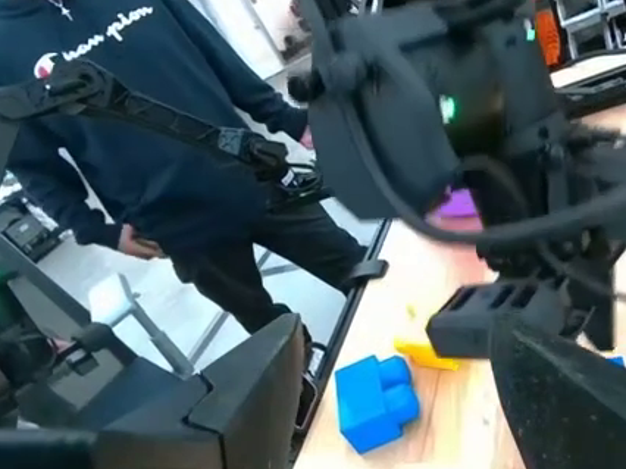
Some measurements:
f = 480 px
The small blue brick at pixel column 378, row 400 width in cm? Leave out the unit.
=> 6.0
